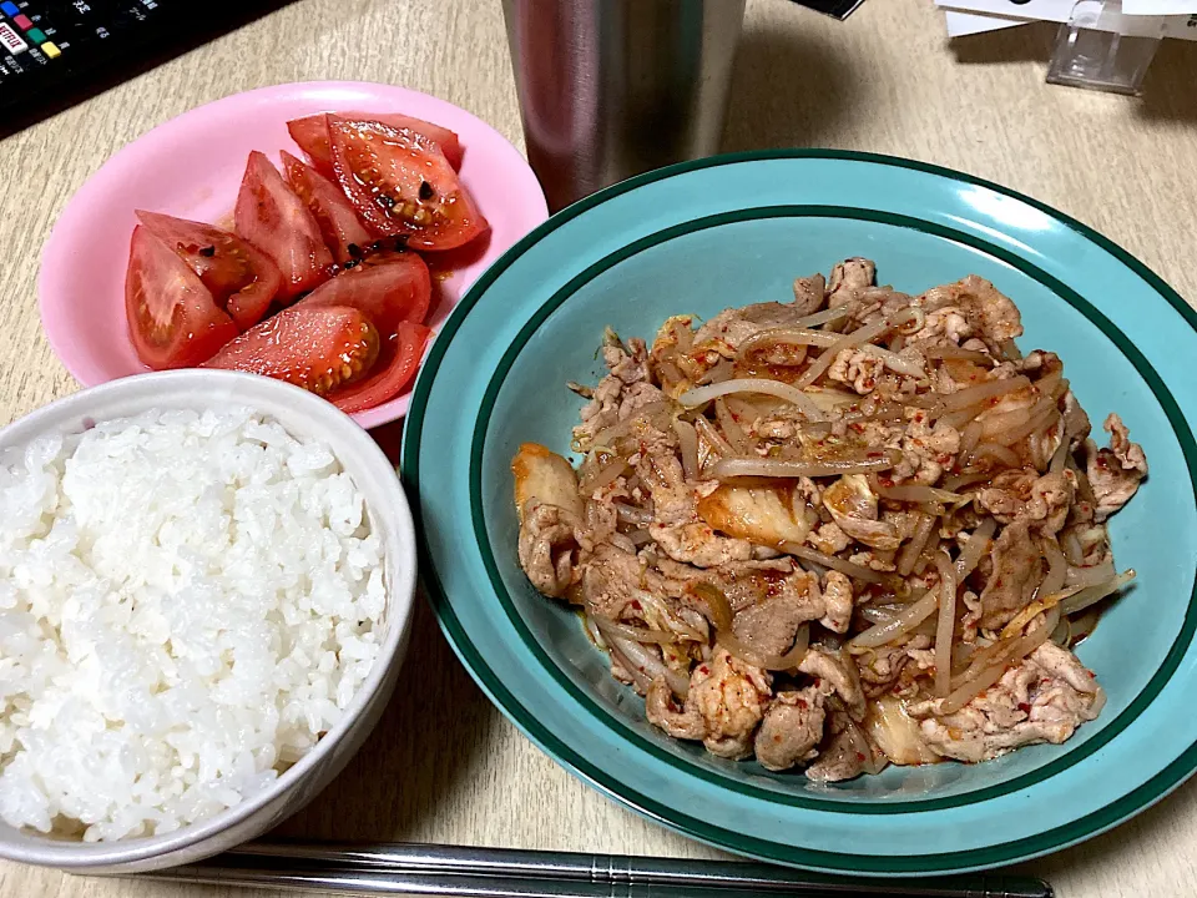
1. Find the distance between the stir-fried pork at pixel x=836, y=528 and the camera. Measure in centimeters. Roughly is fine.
41cm
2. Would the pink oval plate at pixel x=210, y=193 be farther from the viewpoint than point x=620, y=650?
Yes
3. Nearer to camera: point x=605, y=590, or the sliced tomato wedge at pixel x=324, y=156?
Point x=605, y=590
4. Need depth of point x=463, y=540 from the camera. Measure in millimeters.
406mm
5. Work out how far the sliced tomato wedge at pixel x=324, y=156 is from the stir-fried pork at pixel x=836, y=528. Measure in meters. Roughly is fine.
0.23m
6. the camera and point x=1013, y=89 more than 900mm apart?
No
